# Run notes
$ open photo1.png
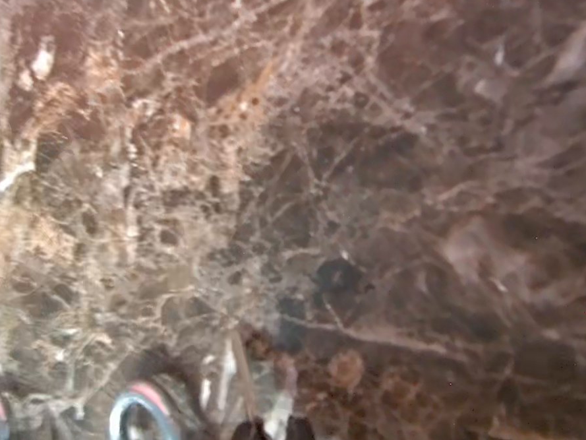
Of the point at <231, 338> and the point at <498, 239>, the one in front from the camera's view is the point at <498, 239>.
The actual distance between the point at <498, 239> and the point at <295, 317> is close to two inches.
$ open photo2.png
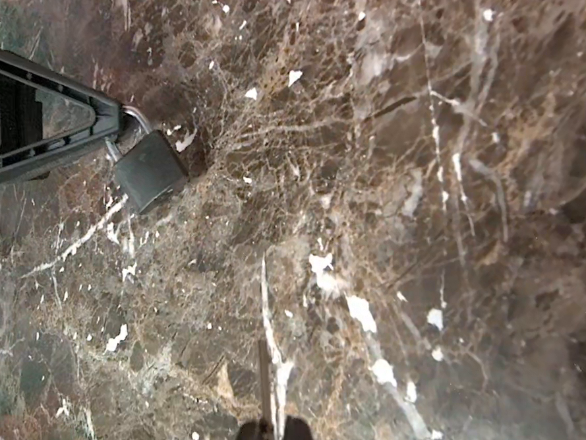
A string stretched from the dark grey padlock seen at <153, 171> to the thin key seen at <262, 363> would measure four inches.
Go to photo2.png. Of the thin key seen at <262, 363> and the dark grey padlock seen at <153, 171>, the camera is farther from the dark grey padlock.
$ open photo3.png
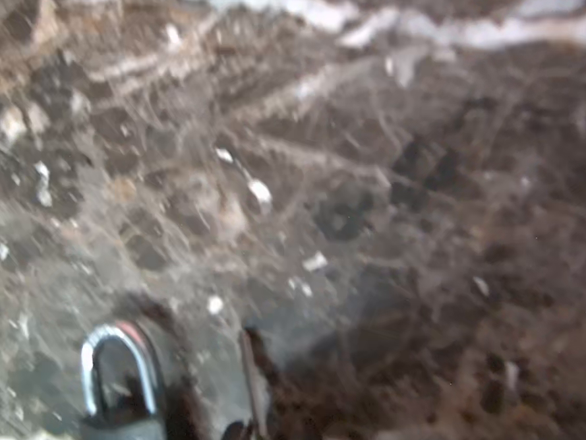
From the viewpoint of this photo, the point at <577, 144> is three inches away.
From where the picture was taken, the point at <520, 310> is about three inches away.
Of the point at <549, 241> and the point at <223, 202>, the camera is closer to the point at <549, 241>.
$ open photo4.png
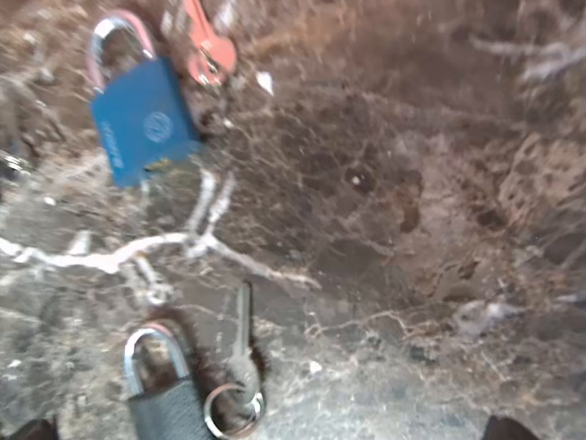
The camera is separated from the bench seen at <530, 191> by five inches.
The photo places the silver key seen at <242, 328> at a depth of six inches.
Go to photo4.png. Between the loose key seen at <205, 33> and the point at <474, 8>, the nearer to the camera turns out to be the point at <474, 8>.
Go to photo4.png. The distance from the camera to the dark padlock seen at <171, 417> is six inches.
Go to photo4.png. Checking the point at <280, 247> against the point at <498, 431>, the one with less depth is the point at <498, 431>.
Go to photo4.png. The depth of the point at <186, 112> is six inches.
